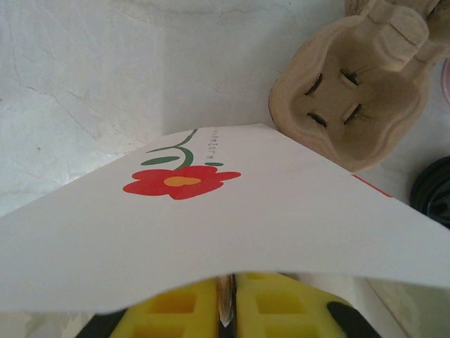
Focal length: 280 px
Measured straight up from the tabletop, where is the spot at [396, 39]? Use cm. Measured up from the tabletop, the spot at [396, 39] is at 8.5 cm.
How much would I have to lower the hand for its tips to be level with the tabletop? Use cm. The tool tip's height over the tabletop is 21.6 cm.
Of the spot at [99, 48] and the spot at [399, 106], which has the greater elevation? The one that's higher is the spot at [399, 106].
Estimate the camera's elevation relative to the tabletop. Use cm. The camera is 30.0 cm above the tabletop.
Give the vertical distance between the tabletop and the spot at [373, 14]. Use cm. Measured up from the tabletop, the spot at [373, 14] is at 8.3 cm.
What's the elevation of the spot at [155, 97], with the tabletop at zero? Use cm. The spot at [155, 97] is 0.0 cm above the tabletop.
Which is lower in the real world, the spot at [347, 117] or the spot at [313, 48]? Of the spot at [347, 117] and the spot at [313, 48], the spot at [347, 117] is lower.
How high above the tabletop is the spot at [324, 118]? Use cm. The spot at [324, 118] is 4.3 cm above the tabletop.
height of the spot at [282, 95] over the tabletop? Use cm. Measured up from the tabletop, the spot at [282, 95] is at 8.1 cm.
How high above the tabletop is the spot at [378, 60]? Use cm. Measured up from the tabletop, the spot at [378, 60] is at 7.6 cm.
